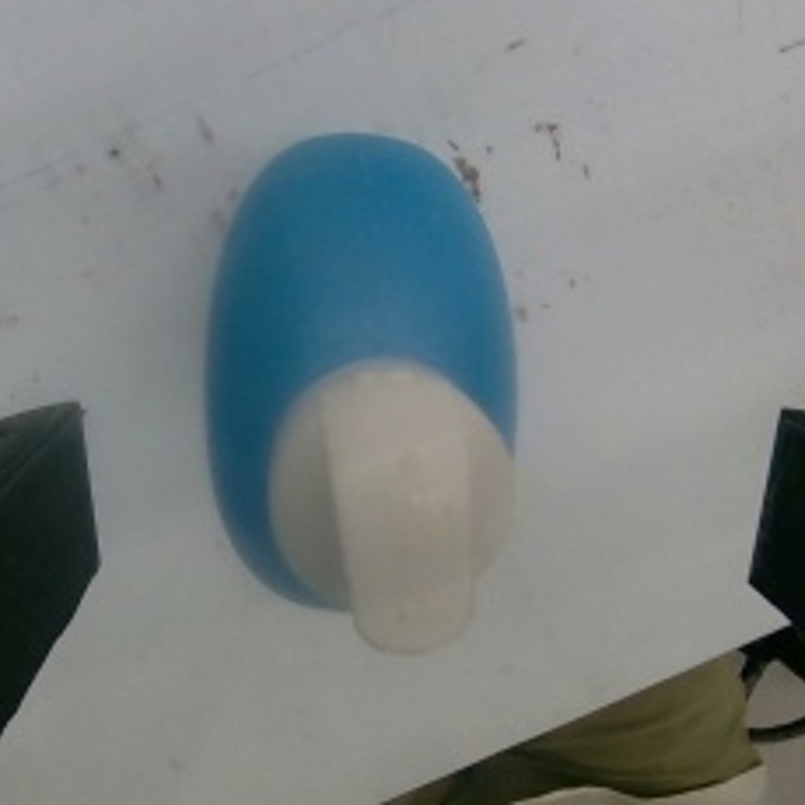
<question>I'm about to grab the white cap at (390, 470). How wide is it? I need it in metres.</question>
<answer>Approximately 0.033 m.</answer>
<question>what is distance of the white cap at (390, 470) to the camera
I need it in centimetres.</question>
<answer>Somewhere near 9.3 cm.</answer>
